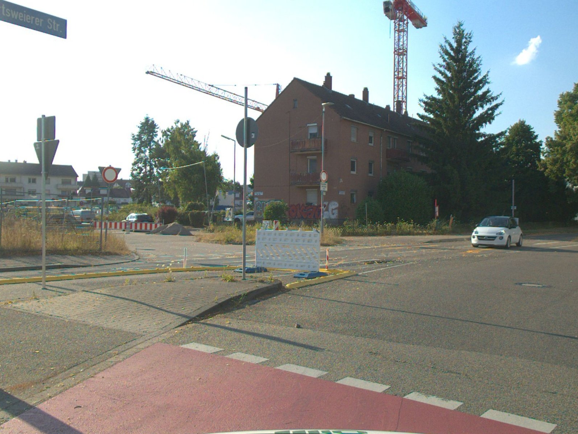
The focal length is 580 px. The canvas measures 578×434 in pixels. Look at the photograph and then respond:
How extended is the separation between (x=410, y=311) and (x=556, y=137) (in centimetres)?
5740

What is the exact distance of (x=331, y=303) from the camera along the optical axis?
9779mm

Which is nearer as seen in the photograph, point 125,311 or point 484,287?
point 125,311

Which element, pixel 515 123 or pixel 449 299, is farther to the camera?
pixel 515 123

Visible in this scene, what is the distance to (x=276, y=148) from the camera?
54.1 m

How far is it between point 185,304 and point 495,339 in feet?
14.7

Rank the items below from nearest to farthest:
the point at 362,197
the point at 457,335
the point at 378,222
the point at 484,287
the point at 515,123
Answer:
1. the point at 457,335
2. the point at 484,287
3. the point at 378,222
4. the point at 362,197
5. the point at 515,123

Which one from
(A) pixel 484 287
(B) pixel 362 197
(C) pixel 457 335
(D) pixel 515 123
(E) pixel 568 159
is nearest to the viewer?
(C) pixel 457 335

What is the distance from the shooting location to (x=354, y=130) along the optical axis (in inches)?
2086

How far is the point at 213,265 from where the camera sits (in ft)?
56.7

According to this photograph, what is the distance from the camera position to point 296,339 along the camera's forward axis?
7.11 metres

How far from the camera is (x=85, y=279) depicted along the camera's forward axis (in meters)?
13.0

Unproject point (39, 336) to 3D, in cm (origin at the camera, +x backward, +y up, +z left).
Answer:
(-691, -135, 295)

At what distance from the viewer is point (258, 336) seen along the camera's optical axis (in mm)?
7173

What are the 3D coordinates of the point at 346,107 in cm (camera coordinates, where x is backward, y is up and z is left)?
(-5547, 995, -553)

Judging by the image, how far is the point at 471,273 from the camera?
607 inches

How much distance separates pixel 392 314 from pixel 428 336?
1.47 m

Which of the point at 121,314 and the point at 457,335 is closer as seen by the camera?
the point at 457,335

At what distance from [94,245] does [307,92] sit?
3505 centimetres

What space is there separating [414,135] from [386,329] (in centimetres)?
5208

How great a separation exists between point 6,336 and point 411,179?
47500 mm

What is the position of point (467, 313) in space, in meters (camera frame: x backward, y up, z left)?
(-9.05, -1.41, -2.77)

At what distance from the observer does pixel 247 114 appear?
1184 cm
